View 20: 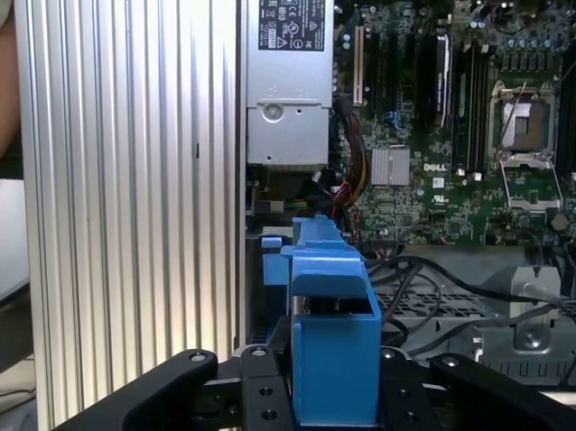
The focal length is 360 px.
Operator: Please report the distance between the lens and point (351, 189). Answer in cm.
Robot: 36.8 centimeters
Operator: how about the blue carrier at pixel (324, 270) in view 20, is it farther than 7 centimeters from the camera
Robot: yep
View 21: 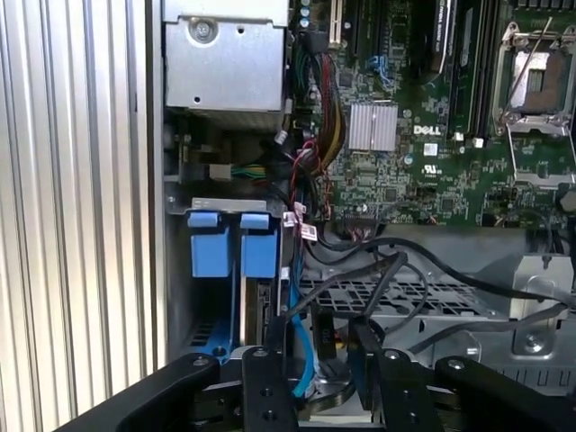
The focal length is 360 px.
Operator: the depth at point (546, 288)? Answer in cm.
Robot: 28.4 centimeters
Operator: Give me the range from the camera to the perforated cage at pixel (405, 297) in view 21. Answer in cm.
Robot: 32.8 centimeters
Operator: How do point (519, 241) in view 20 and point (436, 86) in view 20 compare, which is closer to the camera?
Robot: point (436, 86) in view 20
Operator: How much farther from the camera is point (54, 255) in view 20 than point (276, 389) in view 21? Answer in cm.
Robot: 34.0 centimeters
